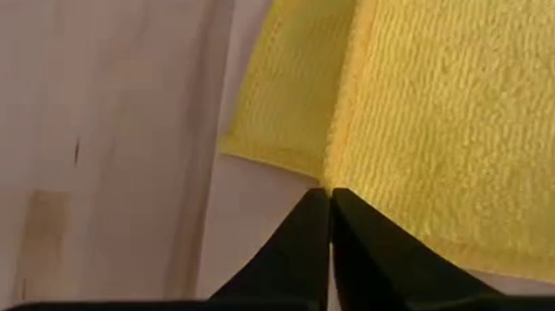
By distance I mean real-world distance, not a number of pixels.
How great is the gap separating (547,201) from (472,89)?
3.6cm

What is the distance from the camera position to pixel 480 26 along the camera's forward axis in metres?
0.125

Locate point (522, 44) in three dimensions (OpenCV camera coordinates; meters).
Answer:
(0.070, -0.032, 0.122)

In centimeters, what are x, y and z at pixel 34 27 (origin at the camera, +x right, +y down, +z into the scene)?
(-8.0, -4.2, 14.5)

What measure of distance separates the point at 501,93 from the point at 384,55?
0.034m

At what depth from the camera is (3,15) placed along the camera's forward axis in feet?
0.481

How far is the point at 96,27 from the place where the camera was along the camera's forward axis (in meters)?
0.143

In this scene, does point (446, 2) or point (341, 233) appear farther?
point (446, 2)

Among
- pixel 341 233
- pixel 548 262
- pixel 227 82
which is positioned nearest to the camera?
pixel 341 233

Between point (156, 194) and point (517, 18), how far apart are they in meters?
0.118

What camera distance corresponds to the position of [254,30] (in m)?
0.137

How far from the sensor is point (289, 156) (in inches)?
5.13

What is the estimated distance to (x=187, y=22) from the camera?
140 millimetres

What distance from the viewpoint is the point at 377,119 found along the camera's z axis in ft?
0.417

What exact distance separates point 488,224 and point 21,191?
0.138 meters

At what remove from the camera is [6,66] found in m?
0.145

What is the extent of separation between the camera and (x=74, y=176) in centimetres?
13.9

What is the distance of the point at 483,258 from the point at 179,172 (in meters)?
0.089

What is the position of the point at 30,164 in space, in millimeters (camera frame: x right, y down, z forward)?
(-77, 3, 141)

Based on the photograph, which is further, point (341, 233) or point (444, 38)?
point (444, 38)

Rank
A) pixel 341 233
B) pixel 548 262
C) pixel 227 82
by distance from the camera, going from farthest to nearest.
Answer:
1. pixel 227 82
2. pixel 548 262
3. pixel 341 233

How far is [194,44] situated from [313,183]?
2.26 inches

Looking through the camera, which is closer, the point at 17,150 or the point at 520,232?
the point at 520,232
